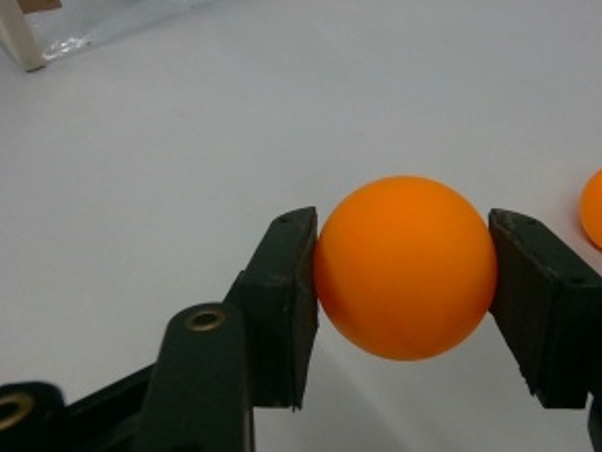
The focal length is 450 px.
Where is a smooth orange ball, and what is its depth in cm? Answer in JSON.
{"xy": [405, 265], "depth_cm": 7.3}
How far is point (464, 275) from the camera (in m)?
0.076
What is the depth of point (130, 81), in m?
0.238
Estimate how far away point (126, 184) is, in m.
0.201
